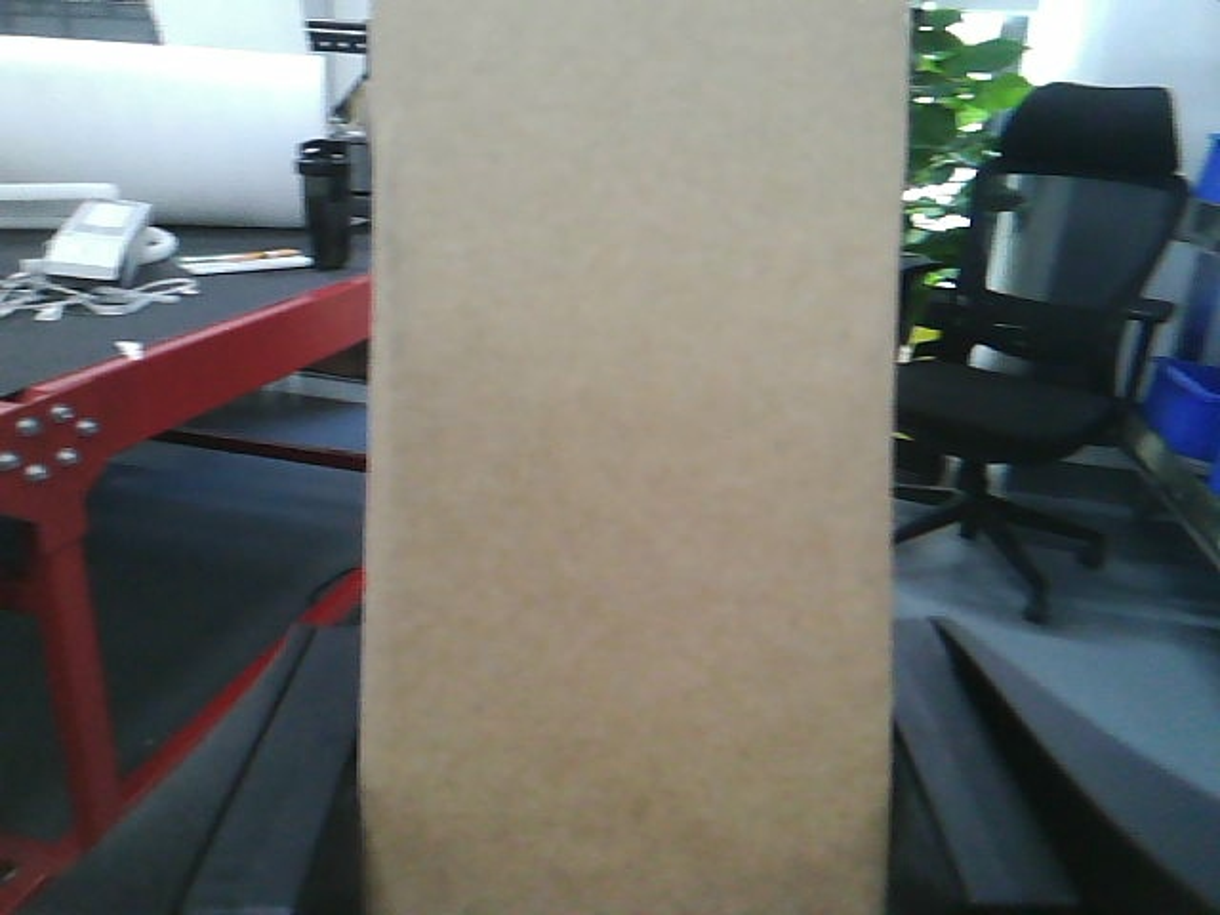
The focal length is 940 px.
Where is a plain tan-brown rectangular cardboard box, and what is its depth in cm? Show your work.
Pixel: (628, 460)
Edge pixels: (371, 452), (889, 461)
Size in the image = sqrt((889 - 371)^2 + (461 - 452)^2) = 518 px
Real size ≈ 4.5 cm
Depth = focal length * real size / size in the image = 940 * 4.5 / 518 = 8.2 cm
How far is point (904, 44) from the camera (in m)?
0.086
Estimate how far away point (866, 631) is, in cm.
8.4
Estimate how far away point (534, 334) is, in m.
0.081
